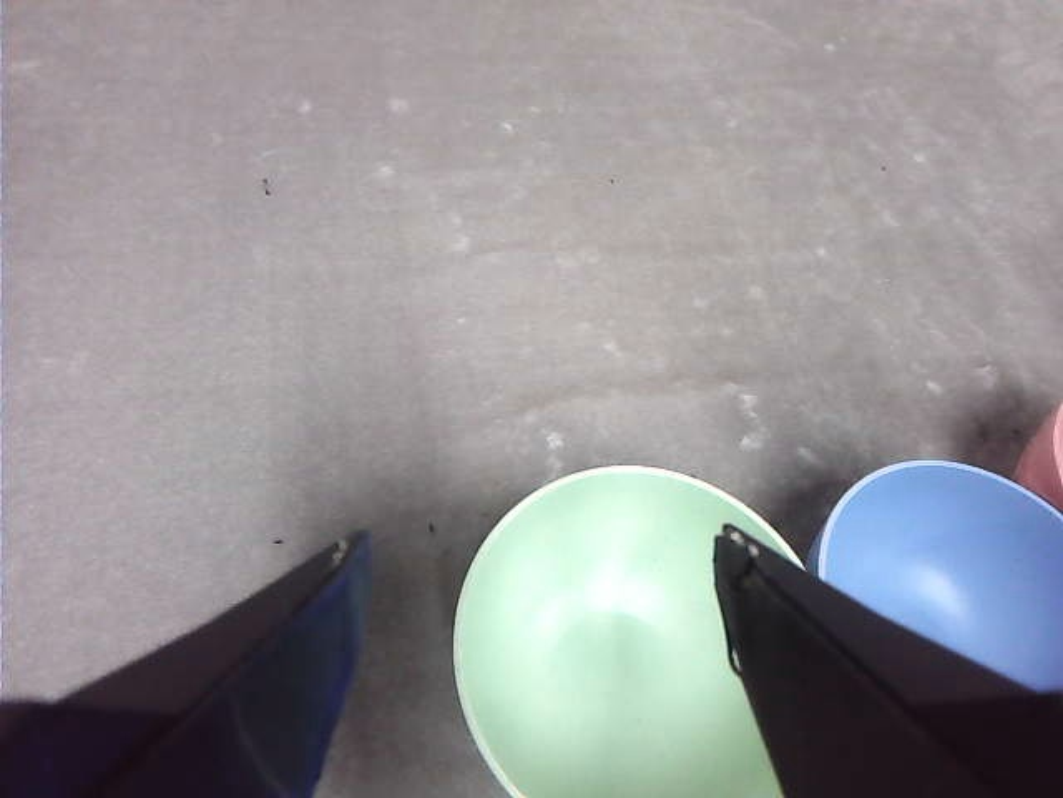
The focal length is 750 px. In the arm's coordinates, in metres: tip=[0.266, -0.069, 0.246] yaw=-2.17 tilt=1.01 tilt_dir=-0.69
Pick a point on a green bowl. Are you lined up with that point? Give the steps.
Green bowl: pixel (600, 689)
Where the gripper would land if it went straight down: (482, 760)
Offset right in the picture ≈ 0.056 m
Offset up in the picture ≈ 0.043 m
Picture right, in the arm's axes = (cos(yaw), sin(yaw)) = (cos(-2.17), sin(-2.17)) = (-0.564, -0.826)
Picture up, in the arm's axes = (-sin(yaw), cos(yaw)) = (0.826, -0.564)
Move = offset right · picture right + offset up · picture up = 0.056 · (-0.564, -0.826) + 0.043 · (0.826, -0.564) = (0.004, -0.071) m
Target = tip + move = (0.266, -0.069) + (0.004, -0.071) = (0.270, -0.140) m
Distance to move = √(0.004² + (-0.071)²) = 0.071 m
Lined up (within 0.02 m)? 0.071 ≥ 0.02, so no
